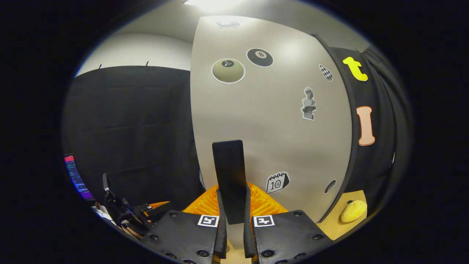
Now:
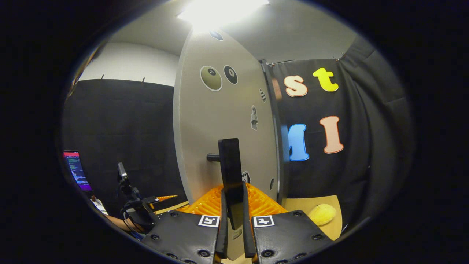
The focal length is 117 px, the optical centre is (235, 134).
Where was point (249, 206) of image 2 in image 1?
on the gripper
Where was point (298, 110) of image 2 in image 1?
hidden
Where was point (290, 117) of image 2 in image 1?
hidden
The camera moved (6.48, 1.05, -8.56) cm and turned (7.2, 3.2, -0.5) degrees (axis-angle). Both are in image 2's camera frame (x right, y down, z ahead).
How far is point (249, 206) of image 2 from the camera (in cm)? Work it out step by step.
Same point in image 1: it moves with the camera, so can't triangulate
Depth by eye ≈ 8.9 cm
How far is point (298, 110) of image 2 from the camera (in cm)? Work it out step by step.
Same point in image 1: hidden, so can't triangulate
Depth by eye ≈ 73.0 cm
